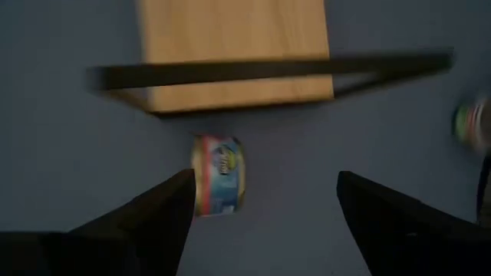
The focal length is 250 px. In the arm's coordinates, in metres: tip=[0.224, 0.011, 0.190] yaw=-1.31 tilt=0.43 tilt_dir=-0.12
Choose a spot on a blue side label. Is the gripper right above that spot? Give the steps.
Blue side label: at (220, 175)
Going straight down, the gripper lands at: (236, 167)
Offset right in the image: about -0.014 m
Offset up in the image: about -0.008 m
Image right, in the arm's axes = (cos(yaw), sin(yaw)) = (cos(-1.31), sin(-1.31)) = (0.258, -0.966)
Image up, in the arm's axes = (-sin(yaw), cos(yaw)) = (0.966, 0.258)
Move = offset right * image right + offset up * image up = -0.014 * (0.258, -0.966) + (-0.008) * (0.966, 0.258) = (-0.011, 0.011) m
New position = tip + move = (0.224, 0.011) + (-0.011, 0.011) = (0.213, 0.022) m
Length of the move = sqrt((-0.011)^2 + 0.011^2) = 0.016 m
Lined up (within 0.02 m)? 0.016 < 0.02, so yes
